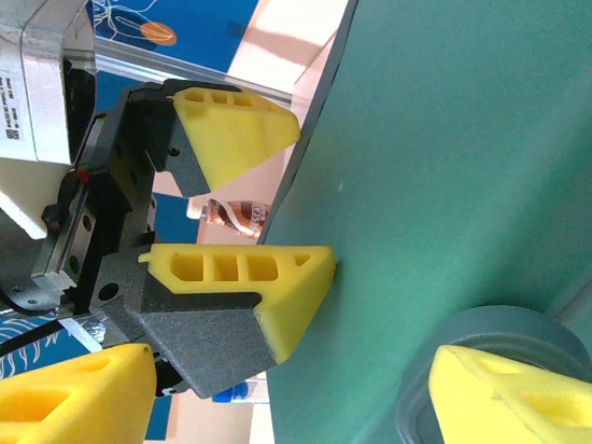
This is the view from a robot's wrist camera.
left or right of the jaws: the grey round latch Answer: Right
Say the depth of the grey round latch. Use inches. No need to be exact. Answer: 3 inches
